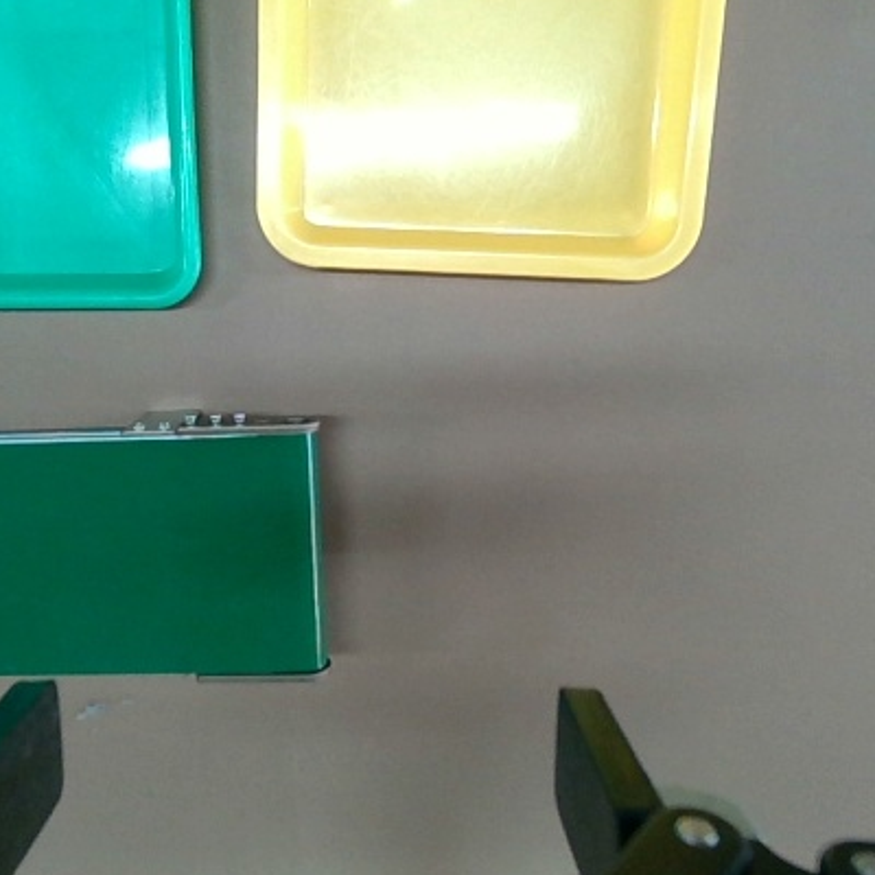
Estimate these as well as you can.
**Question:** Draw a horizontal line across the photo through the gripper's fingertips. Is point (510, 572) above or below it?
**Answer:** Above.

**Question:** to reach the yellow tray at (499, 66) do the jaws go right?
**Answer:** Yes.

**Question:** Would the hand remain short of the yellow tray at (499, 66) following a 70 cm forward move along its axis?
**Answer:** No.

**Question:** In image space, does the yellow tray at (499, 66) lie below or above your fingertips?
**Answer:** Above.

